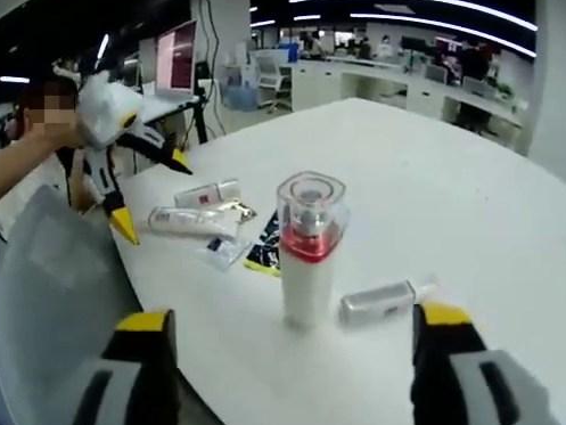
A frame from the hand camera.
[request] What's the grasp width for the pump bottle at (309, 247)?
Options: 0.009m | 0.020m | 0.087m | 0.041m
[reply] 0.041m
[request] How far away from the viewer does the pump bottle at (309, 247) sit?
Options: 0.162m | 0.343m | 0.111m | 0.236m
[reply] 0.162m
